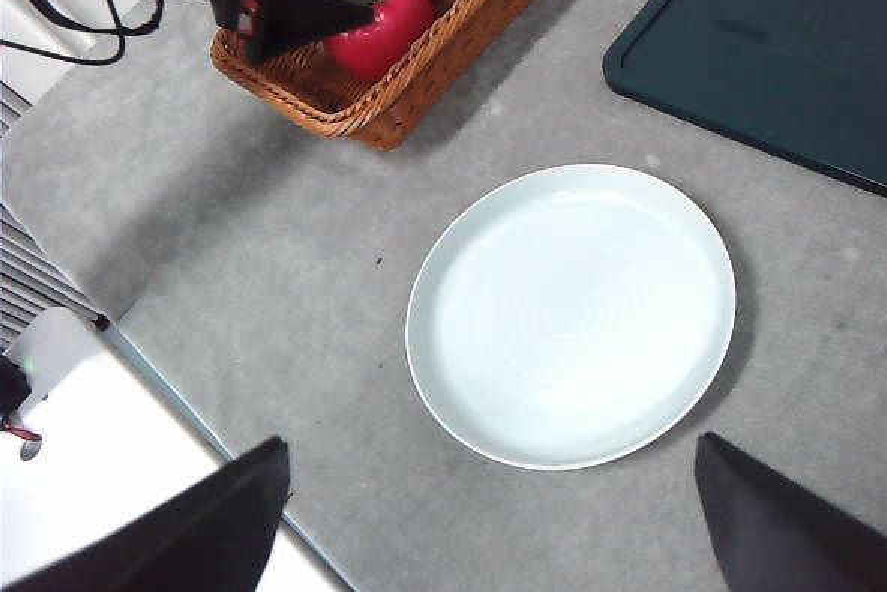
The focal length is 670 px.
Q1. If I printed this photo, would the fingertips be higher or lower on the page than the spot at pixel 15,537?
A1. The fingertips are higher in the photo.

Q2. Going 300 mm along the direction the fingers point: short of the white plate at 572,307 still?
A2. no

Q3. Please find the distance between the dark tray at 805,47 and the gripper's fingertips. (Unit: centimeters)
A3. Something like 38.6 cm.

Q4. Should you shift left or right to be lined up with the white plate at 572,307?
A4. My answer: right.

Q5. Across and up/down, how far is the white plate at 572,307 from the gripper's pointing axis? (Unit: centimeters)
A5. You'd move 4.5 cm to the right and 7.4 cm down.

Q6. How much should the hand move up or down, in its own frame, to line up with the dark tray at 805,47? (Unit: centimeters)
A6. The up/down move of the end effector in its own frame that lines it up with the dark tray at 805,47 is 6.3 cm up.

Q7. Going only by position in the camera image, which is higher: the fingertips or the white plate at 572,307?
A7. The white plate at 572,307 is higher in the camera image.

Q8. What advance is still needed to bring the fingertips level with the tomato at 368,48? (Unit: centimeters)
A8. About 40.9 cm.

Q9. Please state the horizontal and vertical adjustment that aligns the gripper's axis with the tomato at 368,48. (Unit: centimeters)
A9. In the gripper frame, pointing the fingers straight at the tomato at 368,48 calls for a shift of 8.8 cm to the left and 6.0 cm up.

